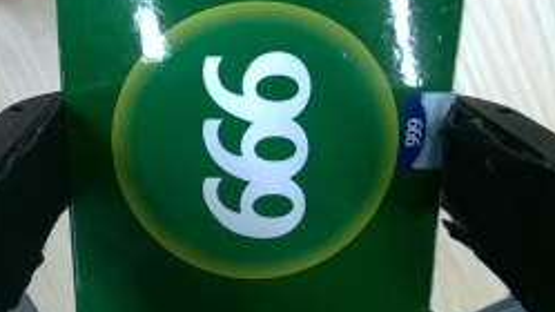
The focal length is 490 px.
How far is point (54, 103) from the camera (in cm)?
9.1
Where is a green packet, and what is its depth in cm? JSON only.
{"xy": [259, 21], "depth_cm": 8.6}
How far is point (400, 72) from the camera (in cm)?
8.7
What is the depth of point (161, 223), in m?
0.094
